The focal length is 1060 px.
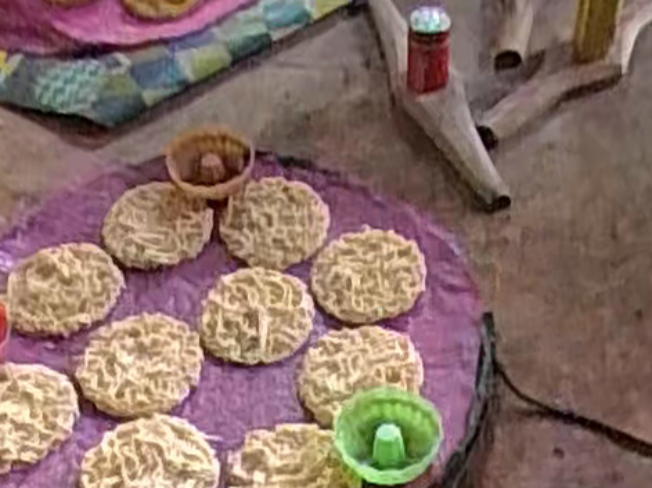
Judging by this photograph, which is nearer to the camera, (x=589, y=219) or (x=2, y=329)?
(x=2, y=329)

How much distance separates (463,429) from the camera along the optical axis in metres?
0.642

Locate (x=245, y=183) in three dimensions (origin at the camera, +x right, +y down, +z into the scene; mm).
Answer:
(-59, -44, 776)

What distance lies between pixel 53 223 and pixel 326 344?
0.226 m

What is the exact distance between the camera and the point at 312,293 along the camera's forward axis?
720 millimetres

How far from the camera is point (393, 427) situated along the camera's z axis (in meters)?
0.622

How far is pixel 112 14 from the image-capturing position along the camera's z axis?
98.0 centimetres

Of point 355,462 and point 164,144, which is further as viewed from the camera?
point 164,144

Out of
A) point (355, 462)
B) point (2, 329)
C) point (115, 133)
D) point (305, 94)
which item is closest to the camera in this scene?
point (355, 462)

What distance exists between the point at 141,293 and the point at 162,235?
49 mm

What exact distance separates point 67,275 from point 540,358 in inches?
12.84

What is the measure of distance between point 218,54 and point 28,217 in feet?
0.838

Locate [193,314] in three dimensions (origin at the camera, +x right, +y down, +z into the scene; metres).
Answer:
(-0.089, 0.047, 0.708)

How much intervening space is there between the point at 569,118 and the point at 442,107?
11.2cm

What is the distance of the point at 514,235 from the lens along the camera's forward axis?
80.6 centimetres

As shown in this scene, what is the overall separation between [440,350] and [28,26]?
55.1cm

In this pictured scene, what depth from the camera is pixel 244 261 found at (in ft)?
2.418

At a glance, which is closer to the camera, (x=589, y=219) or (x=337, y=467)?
(x=337, y=467)

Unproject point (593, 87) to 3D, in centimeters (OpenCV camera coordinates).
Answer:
(22.5, -13.2, 89.8)

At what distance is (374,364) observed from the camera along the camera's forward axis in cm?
66.8

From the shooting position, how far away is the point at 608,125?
88.8cm

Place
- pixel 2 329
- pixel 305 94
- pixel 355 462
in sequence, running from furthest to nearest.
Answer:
pixel 305 94 > pixel 2 329 > pixel 355 462

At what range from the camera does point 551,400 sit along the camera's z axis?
0.689 meters
